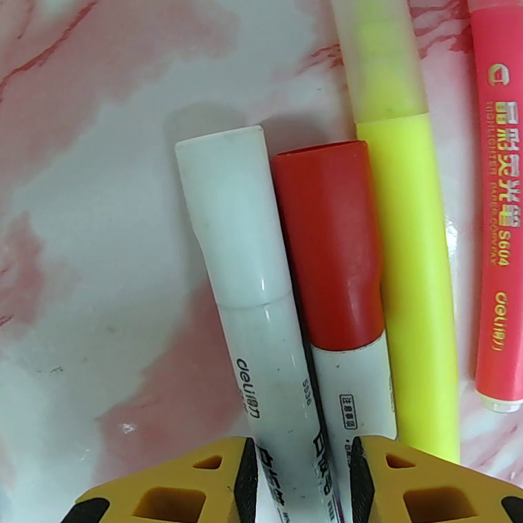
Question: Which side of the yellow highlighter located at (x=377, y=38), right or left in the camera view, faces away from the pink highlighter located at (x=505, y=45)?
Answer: Left

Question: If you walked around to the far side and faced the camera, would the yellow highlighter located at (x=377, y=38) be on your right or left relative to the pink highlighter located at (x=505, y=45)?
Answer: Right

